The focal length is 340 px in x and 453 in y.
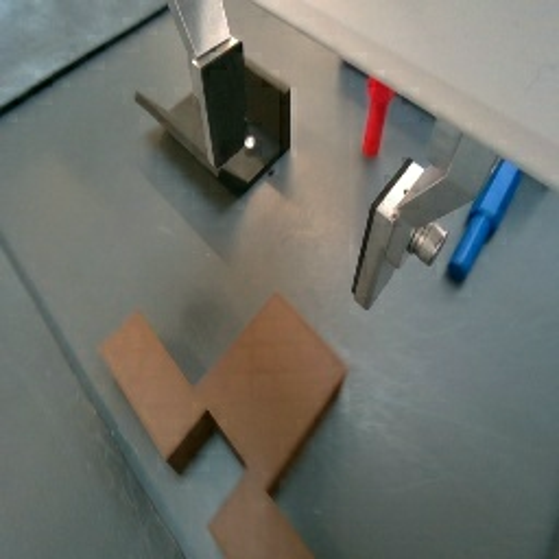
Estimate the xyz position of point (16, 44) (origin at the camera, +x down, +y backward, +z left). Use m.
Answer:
(-0.194, -0.373, 0.283)

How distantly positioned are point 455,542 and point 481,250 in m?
0.166

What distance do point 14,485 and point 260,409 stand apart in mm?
138

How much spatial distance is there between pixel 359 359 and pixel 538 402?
115 millimetres

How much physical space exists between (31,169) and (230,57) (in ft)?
0.928

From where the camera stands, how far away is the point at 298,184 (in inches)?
12.19

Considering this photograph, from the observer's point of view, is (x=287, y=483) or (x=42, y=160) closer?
(x=287, y=483)

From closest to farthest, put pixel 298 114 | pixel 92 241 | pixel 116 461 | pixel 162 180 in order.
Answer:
pixel 116 461
pixel 92 241
pixel 162 180
pixel 298 114

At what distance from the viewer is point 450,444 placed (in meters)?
0.210

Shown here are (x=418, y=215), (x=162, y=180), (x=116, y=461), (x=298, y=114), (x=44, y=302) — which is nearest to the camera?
(x=418, y=215)

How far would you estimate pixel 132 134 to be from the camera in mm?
350

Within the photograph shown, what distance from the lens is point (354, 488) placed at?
20.2cm

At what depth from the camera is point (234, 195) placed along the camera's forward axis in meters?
0.307

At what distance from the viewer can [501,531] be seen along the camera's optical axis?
18.9 cm

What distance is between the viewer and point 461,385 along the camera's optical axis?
22.5 cm

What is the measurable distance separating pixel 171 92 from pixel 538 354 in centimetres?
38.3

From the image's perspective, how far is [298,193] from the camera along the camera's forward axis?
30.5 centimetres

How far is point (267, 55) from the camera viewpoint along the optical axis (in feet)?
1.314

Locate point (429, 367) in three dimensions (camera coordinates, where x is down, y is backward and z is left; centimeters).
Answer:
(4.5, -23.1, -10.6)

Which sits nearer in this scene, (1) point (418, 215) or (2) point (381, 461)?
(1) point (418, 215)

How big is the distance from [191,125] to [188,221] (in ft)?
0.293

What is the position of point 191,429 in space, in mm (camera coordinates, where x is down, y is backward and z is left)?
(64, -192, 46)

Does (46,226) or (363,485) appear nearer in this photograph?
(363,485)
